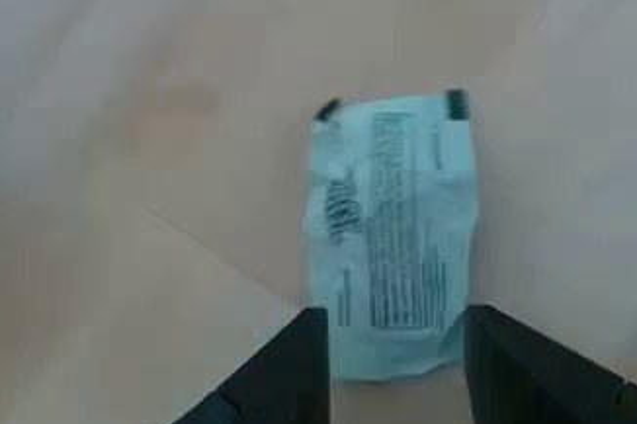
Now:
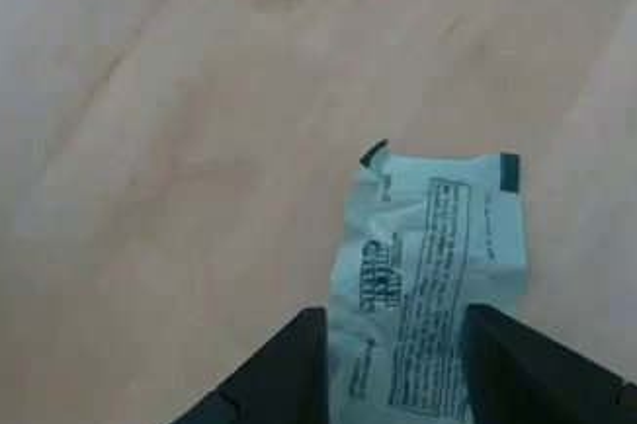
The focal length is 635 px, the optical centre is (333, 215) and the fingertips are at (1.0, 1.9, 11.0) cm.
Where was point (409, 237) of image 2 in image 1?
[362, 166]
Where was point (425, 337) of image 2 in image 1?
[394, 255]
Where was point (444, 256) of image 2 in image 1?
[393, 176]
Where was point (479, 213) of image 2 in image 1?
[421, 138]
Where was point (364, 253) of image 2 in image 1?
[327, 193]
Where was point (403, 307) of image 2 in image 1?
[367, 231]
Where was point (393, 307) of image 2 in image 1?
[359, 233]
